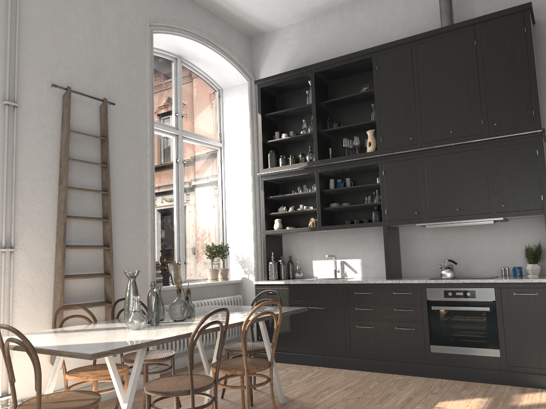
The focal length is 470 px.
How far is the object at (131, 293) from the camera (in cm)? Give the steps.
Opposite edges: (127, 270), (127, 324)
Actual size ≈ 39.1 cm
Size in pixels = 324 − 270 = 54 px
Depth = focal length × actual size ÷ size in pixels = 470 × 39.1 ÷ 54 = 340.3 cm
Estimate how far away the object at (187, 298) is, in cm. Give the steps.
Opposite edges: (188, 283), (194, 315)
Actual size ≈ 25.4 cm
Size in pixels = √((194 − 188)² + (315 − 283)²) = 33 px
Depth = focal length × actual size ÷ size in pixels = 470 × 25.4 ÷ 33 = 361.8 cm
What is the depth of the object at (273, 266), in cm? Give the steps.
Opposite edges: (272, 252), (273, 280)
Actual size ≈ 34.7 cm
Size in pixels = √((273 − 272)² + (280 − 252)²) = 28 px
Depth = focal length × actual size ÷ size in pixels = 470 × 34.7 ÷ 28 = 582.5 cm
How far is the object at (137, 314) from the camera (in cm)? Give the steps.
Opposite edges: (133, 295), (140, 329)
Actual size ≈ 22.5 cm
Size in pixels = √((140 − 133)² + (329 − 295)²) = 35 px
Depth = focal length × actual size ÷ size in pixels = 470 × 22.5 ÷ 35 = 302.1 cm
